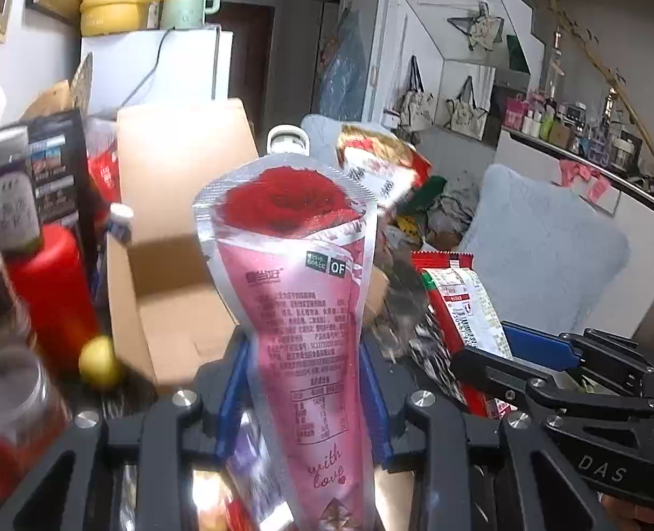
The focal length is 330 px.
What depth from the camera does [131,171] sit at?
407 mm

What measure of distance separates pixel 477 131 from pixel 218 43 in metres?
2.26

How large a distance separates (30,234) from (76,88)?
46.6cm

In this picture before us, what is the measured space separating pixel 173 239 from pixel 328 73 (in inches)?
84.31

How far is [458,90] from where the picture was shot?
2221 millimetres

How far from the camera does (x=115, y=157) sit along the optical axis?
487 millimetres

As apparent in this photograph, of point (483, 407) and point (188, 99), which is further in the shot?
point (188, 99)

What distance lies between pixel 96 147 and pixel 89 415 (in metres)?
0.63

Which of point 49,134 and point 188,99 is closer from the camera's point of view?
point 49,134

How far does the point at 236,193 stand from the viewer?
0.362 feet

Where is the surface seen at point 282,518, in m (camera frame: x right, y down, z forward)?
(-0.027, 0.182, 0.184)

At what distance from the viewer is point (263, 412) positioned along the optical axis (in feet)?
0.32

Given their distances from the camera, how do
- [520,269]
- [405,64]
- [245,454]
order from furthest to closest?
[405,64] → [520,269] → [245,454]

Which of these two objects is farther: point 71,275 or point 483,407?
point 71,275

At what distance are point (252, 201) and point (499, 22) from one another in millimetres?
3098

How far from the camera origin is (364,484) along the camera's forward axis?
9.9 centimetres

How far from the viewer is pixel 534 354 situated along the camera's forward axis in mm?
161

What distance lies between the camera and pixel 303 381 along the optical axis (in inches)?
3.90

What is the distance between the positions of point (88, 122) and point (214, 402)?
2.188ft

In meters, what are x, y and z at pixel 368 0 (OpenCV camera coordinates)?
(0.328, -1.805, 1.716)

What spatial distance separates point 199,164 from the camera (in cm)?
46.5

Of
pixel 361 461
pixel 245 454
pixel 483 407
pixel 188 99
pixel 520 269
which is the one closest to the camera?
pixel 361 461

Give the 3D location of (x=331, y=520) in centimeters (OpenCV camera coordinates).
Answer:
(0.4, 9.0, 9.1)
